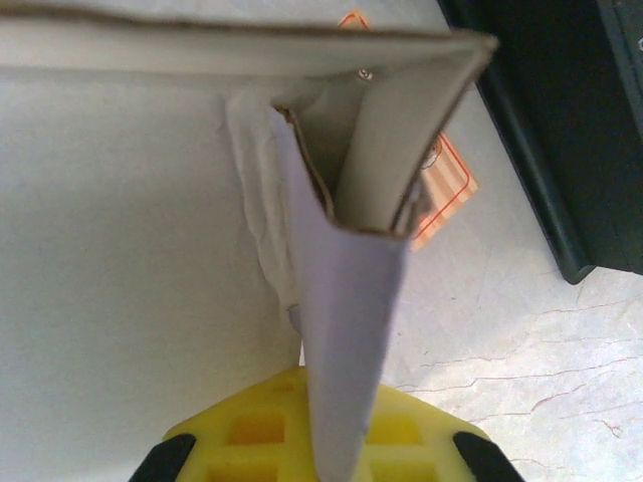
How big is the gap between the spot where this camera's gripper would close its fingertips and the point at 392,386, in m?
0.05

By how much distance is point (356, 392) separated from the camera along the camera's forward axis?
6.5cm

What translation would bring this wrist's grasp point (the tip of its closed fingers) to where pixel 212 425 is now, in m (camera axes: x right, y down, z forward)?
(-0.019, -0.004, -0.026)

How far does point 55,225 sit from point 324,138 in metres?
0.07

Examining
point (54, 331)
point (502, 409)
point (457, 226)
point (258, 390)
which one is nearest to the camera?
point (258, 390)

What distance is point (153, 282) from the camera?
106 mm

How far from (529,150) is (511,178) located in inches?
0.44

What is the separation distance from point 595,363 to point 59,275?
0.20 meters

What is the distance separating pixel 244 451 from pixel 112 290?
0.208 ft

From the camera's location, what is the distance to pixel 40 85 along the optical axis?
3.57 inches

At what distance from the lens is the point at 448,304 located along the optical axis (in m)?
0.14

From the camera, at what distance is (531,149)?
0.13 m

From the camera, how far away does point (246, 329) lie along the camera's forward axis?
116mm

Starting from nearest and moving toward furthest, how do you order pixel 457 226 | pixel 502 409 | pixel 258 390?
pixel 258 390
pixel 457 226
pixel 502 409

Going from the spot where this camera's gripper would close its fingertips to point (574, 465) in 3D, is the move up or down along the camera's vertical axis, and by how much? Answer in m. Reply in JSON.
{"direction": "down", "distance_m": 0.063}

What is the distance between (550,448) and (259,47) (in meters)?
0.19

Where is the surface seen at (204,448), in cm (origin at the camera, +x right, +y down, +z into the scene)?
(-1.7, 3.2, 6.1)

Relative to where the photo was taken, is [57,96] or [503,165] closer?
[57,96]

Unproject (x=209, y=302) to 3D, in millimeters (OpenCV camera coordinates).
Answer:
(-30, 17, 111)

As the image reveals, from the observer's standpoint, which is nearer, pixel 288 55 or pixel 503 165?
pixel 288 55

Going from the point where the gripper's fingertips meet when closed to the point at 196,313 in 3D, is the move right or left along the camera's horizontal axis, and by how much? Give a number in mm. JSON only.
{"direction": "left", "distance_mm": 35}

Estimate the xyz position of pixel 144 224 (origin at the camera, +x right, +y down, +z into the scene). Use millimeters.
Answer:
(-45, -5, 103)

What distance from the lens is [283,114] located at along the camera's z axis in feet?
0.35

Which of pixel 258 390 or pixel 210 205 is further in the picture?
pixel 210 205

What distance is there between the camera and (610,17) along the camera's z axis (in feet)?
0.28

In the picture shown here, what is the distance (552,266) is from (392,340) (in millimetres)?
70

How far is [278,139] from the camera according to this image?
0.358 ft
